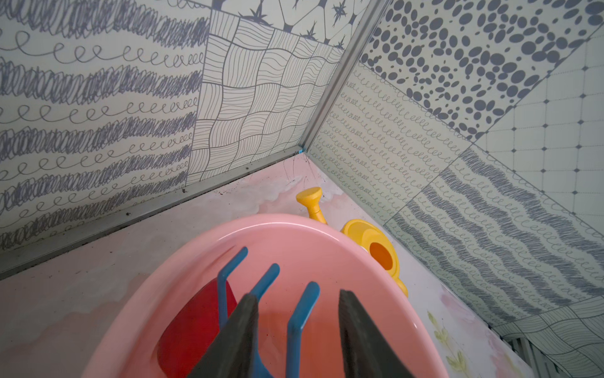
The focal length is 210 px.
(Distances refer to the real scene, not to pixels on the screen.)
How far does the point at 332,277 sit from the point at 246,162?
1.188 ft

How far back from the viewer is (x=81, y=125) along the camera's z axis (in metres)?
0.211

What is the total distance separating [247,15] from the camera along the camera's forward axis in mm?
268

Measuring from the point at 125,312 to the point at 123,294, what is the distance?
0.651 feet

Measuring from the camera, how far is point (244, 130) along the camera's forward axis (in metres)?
0.419

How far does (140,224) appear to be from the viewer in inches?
11.94

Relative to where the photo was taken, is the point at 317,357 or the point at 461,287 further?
the point at 461,287

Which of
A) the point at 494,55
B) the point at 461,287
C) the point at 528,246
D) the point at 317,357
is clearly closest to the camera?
the point at 317,357

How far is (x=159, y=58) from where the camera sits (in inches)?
8.83

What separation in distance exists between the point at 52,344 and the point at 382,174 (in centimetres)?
63.5

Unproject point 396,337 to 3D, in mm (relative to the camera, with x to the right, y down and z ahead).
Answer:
(83, 121, 178)

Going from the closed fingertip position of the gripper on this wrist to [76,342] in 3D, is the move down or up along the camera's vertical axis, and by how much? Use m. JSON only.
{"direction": "down", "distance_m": 0.095}

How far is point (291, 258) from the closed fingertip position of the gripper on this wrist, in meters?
0.110

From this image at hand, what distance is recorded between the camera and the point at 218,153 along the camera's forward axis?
403 mm

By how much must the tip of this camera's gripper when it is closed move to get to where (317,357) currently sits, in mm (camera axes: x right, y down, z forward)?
(22, 132, 143)

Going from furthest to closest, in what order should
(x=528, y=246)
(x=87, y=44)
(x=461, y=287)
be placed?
(x=461, y=287), (x=528, y=246), (x=87, y=44)

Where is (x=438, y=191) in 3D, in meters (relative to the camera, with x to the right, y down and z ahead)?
(0.349, 0.017, 0.524)

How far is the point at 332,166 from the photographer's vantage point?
0.680 metres

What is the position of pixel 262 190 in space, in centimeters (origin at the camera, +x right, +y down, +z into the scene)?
(-7.7, 1.3, 45.5)

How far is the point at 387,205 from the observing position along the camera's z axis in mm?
614

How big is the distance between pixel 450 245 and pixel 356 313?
0.608 meters

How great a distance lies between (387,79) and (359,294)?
48.9 centimetres

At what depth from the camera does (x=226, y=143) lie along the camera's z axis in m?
0.402

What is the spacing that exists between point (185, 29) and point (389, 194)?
563 mm

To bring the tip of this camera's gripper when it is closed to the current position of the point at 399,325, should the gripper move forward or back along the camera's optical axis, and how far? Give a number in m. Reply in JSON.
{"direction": "forward", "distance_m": 0.082}

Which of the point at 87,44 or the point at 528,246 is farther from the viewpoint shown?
the point at 528,246

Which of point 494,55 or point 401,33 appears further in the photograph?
point 401,33
